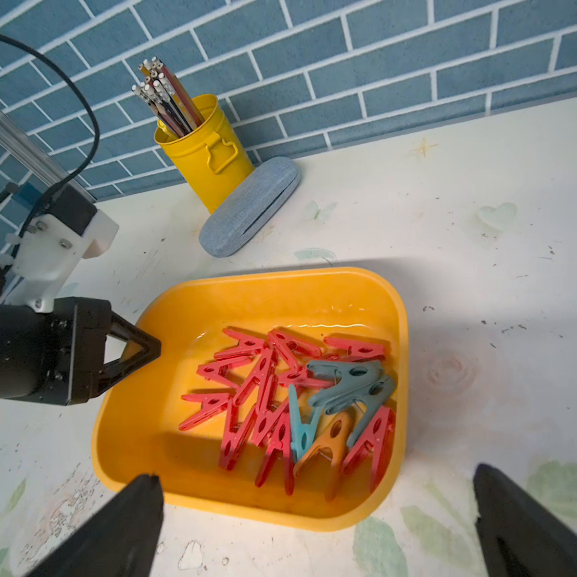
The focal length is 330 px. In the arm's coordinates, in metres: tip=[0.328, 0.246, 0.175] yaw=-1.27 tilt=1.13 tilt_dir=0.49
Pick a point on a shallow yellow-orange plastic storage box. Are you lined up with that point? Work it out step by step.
Shallow yellow-orange plastic storage box: pixel (267, 277)
Where the gripper would land if lowered straight down: (396, 524)
Error right in the picture ~ -0.080 m
Error up in the picture ~ 0.172 m
Picture right, in the arm's axes = (cos(yaw), sin(yaw)) = (cos(-1.27), sin(-1.27)) = (0.296, -0.955)
Picture up, in the arm's axes = (-sin(yaw), cos(yaw)) = (0.955, 0.296)
Move = error right * picture right + error up * picture up = -0.080 * (0.296, -0.955) + 0.172 * (0.955, 0.296) = (0.141, 0.127) m
Goal = tip + move = (0.328, 0.246) + (0.141, 0.127) = (0.469, 0.373) m
Distance to move = sqrt(0.141**2 + 0.127**2) = 0.190 m
Lined up (within 0.02 m)? 0.190 >= 0.02, so no
